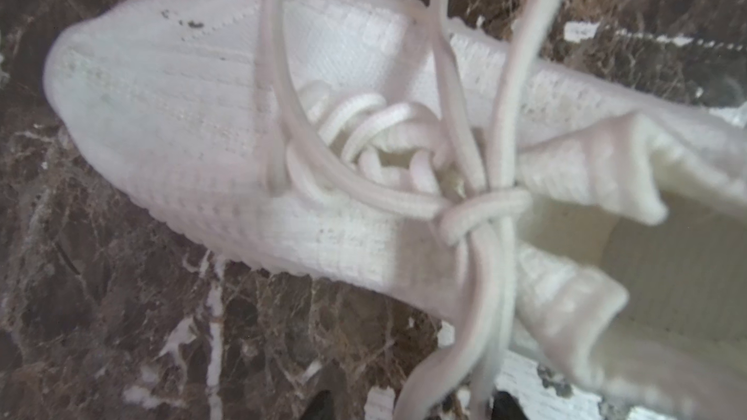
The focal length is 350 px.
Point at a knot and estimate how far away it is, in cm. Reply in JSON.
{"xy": [506, 202], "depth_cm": 6.2}
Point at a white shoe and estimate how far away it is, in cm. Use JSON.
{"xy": [317, 208], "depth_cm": 9.0}
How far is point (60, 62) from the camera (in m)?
0.111
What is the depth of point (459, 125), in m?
0.065
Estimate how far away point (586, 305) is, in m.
0.061
